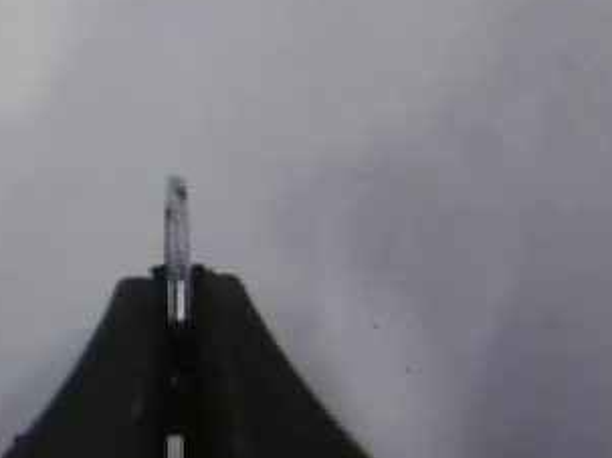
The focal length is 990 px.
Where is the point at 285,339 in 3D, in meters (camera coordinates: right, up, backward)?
(-0.005, -0.029, -0.261)

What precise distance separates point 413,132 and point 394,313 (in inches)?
2.04

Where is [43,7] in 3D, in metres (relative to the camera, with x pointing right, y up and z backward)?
(-0.079, 0.067, -0.288)

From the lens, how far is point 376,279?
26.7 centimetres

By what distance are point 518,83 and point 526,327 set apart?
0.227ft

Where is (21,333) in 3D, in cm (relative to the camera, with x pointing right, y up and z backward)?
(-7.5, -2.8, -25.9)

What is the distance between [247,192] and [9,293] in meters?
0.070

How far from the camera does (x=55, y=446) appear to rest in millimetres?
80

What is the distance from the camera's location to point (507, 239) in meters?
0.272

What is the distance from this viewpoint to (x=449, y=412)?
0.846 feet

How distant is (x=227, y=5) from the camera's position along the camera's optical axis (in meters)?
0.290

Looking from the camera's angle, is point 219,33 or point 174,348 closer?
point 174,348

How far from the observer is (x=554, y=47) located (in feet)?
0.951

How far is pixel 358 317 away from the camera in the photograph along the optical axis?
0.264 metres

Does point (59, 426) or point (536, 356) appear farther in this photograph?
point (536, 356)

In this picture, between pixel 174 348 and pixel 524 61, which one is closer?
pixel 174 348

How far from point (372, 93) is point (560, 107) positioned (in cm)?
5.1

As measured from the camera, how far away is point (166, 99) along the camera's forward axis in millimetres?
281

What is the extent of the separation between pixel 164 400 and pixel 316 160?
0.616ft

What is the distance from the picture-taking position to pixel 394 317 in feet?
0.867
